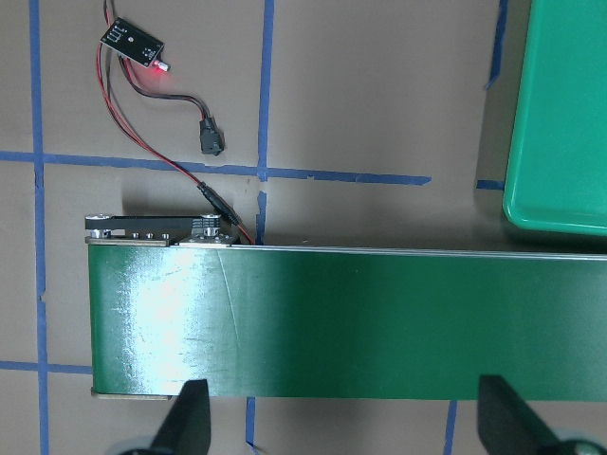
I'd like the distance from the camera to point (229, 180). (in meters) Around 0.480 meters
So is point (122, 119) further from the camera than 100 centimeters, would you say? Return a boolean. False
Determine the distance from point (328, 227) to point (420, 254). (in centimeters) Around 11.2 centimeters
